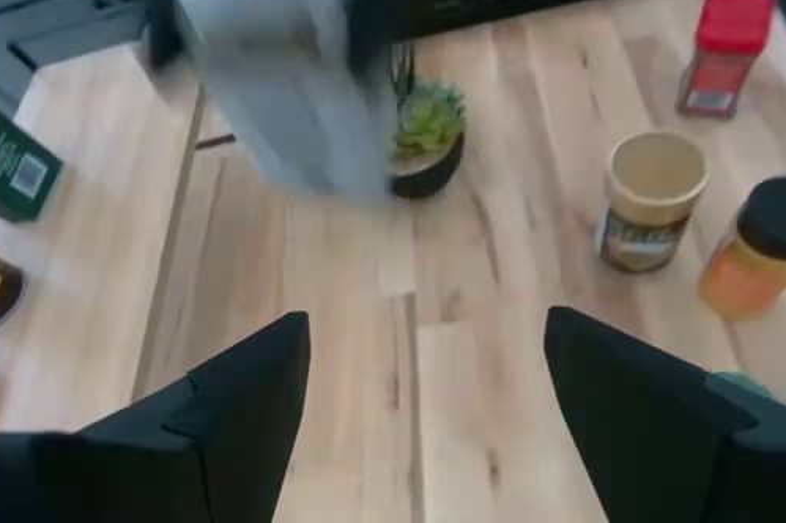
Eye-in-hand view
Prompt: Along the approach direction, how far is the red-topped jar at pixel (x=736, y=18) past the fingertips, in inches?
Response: about 12.9 in

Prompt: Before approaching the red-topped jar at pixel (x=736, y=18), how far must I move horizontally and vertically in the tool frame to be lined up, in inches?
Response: right by 10.1 in / up by 3.4 in

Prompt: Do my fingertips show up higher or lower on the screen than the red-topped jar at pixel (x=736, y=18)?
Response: lower

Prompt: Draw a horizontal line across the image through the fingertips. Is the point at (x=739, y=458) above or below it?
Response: below

